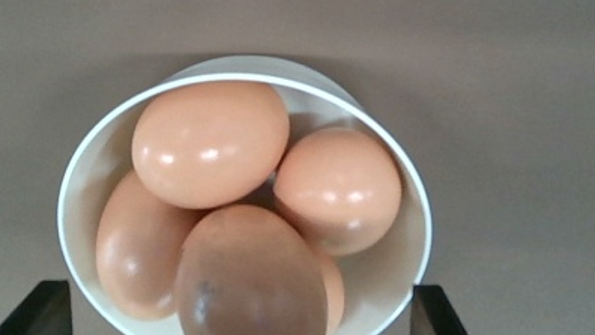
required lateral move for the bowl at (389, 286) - Right.
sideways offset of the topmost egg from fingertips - Right 0.1 inches.
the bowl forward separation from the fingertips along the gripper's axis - 1.3 inches.
